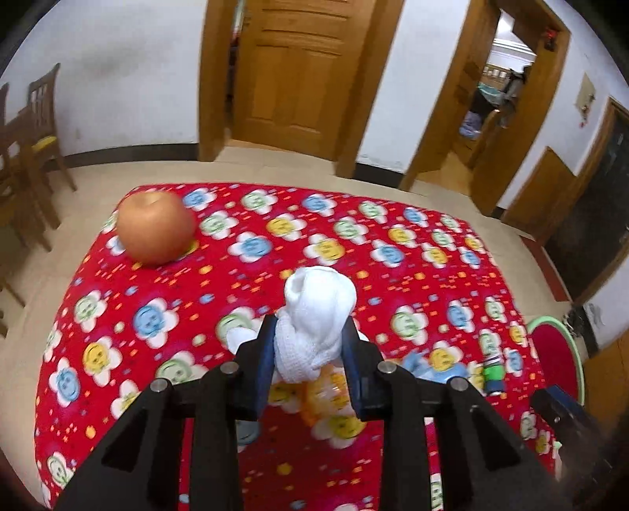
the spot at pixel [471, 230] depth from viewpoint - 13.6 in.
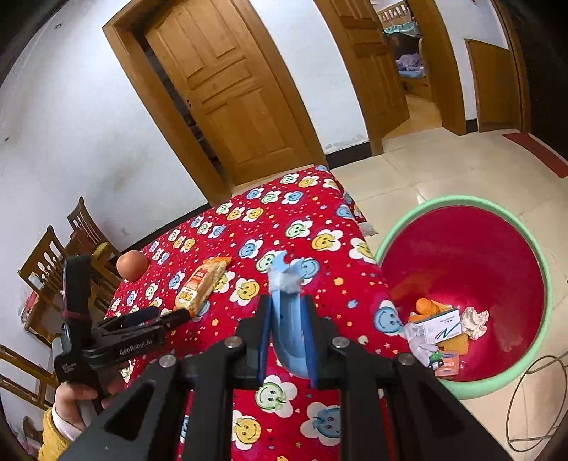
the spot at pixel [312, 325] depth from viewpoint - 3.5 in.
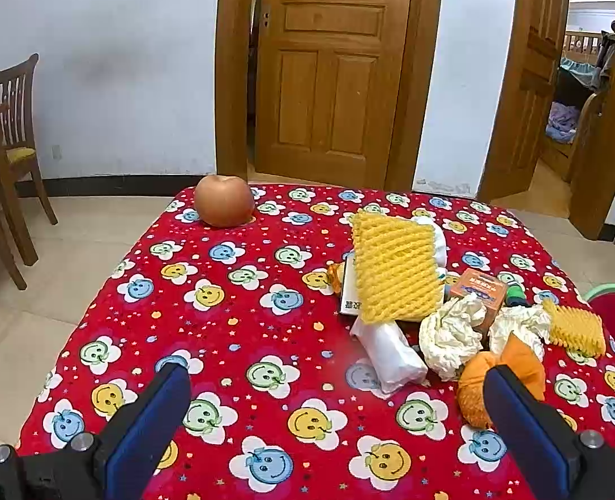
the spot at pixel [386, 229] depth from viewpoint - 10.5 in.
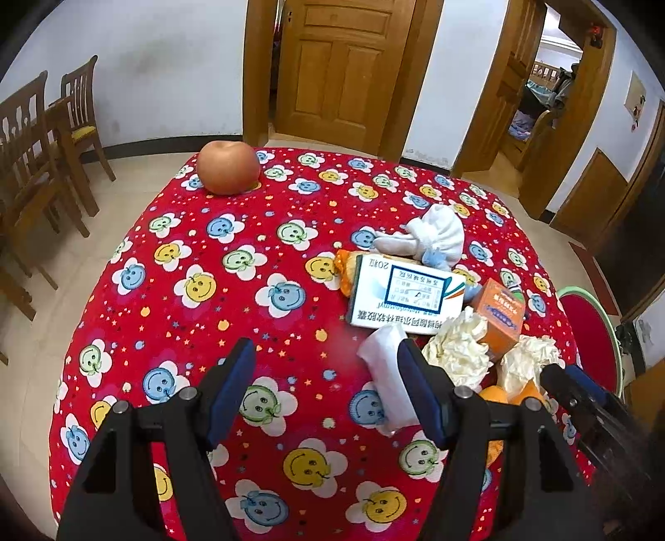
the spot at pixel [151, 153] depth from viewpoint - 54.9 in.
